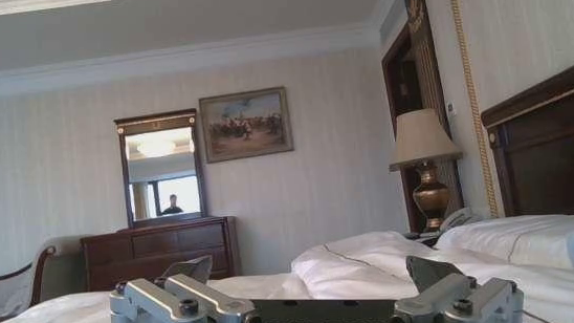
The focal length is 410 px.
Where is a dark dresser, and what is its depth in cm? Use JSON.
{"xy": [126, 255], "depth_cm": 313.2}
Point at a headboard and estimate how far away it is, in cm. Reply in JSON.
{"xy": [559, 135], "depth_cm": 151.6}
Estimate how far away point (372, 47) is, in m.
3.83
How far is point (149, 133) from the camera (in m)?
3.68
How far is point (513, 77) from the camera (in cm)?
180.6
